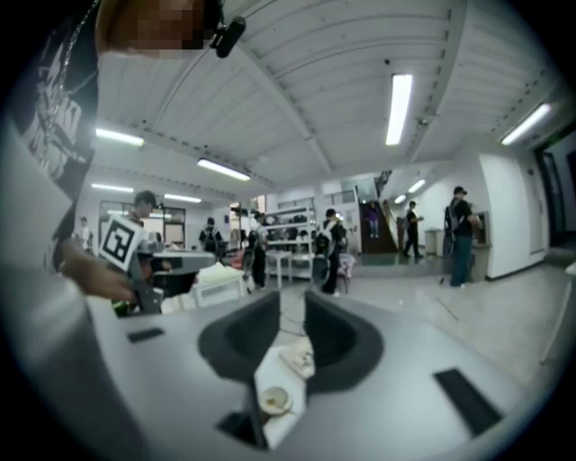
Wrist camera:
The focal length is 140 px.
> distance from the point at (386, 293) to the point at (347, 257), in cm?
About 102.2 centimetres apart.
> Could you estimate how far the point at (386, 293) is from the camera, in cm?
Maybe 206.9 centimetres.
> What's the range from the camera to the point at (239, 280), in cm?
Roughly 142.9 centimetres.
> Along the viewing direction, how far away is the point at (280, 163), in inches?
That's 124.8 inches.
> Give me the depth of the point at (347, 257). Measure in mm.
About 2611 millimetres.
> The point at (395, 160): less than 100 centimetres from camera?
no
